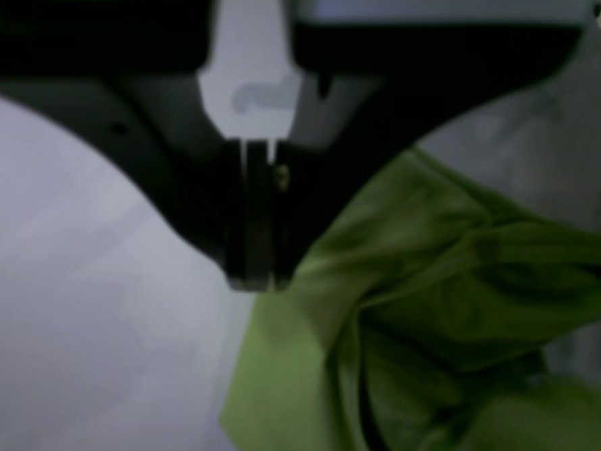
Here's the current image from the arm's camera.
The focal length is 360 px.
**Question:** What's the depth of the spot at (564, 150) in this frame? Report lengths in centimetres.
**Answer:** 28.9cm

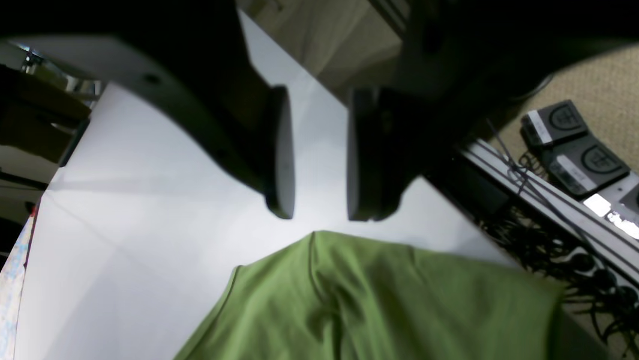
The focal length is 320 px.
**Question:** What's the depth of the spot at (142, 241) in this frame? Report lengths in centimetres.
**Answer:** 39.9cm

